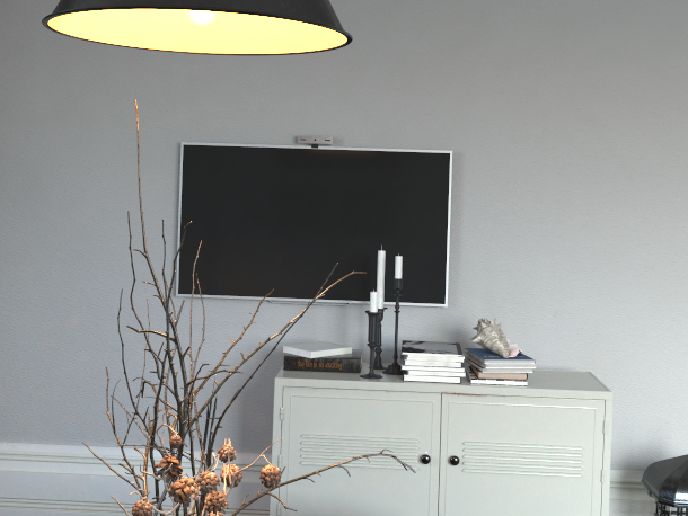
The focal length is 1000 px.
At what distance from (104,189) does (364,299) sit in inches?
44.2

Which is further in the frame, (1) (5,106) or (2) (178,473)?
(1) (5,106)

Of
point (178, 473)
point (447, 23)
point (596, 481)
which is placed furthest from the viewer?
point (447, 23)

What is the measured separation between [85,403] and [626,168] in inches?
91.7

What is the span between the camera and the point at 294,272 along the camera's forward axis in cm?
392

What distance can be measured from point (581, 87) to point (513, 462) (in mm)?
1459

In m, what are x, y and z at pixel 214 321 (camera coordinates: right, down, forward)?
(-0.51, 0.25, 3.99)

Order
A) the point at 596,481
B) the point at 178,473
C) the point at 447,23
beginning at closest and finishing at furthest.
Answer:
the point at 178,473, the point at 596,481, the point at 447,23

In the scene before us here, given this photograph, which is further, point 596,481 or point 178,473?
point 596,481

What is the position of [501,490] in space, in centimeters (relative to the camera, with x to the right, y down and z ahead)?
(53, 79, 346)

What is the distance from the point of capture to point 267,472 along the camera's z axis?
1569 mm

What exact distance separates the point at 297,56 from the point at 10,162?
1223mm

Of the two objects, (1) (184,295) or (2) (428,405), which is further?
(1) (184,295)

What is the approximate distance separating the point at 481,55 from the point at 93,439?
7.09 ft

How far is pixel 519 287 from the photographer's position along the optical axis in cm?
392

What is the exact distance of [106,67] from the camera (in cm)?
394

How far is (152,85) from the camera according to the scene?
3939 mm

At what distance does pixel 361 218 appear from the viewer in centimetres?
389

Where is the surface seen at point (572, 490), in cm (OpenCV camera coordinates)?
(77, 78, 344)

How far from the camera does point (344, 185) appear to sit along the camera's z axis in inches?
153

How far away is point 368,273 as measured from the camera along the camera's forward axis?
391 centimetres

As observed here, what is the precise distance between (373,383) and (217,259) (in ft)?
2.88

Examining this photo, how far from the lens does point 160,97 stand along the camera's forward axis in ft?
12.9
